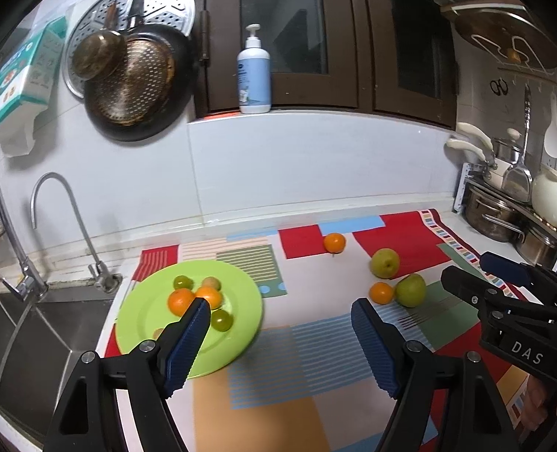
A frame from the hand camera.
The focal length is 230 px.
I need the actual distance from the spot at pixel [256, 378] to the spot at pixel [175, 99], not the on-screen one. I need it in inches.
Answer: roughly 16.6 inches
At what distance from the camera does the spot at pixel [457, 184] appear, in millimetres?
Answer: roughly 559 millimetres
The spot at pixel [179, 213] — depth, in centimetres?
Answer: roughly 43.6 centimetres
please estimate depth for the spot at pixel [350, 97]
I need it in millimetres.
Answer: roughly 456 millimetres
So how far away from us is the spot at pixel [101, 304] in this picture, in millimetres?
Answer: roughly 326 millimetres
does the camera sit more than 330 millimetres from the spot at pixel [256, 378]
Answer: nope
